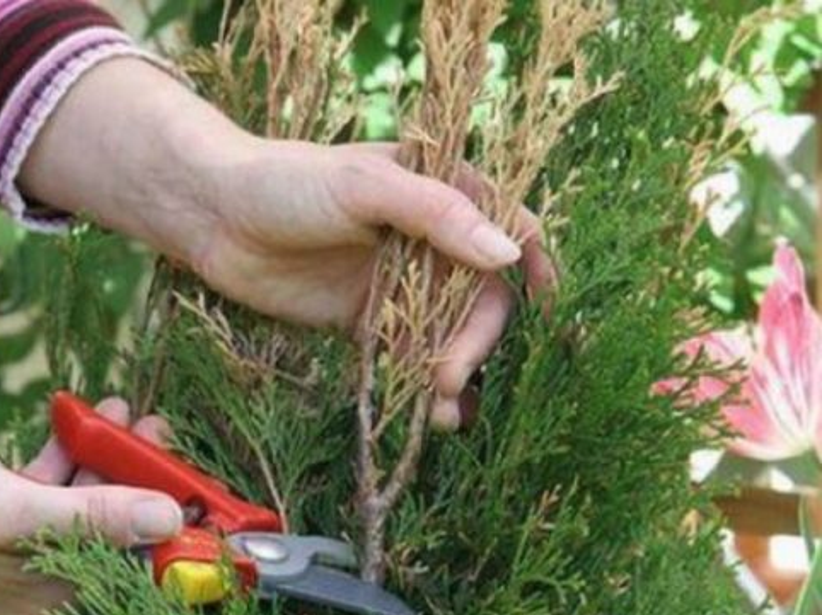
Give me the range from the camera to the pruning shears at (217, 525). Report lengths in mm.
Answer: 1436 millimeters
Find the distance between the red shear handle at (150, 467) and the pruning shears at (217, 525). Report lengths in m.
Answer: 0.041 meters
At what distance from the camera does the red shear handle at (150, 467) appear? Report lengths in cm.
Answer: 146.1 centimeters
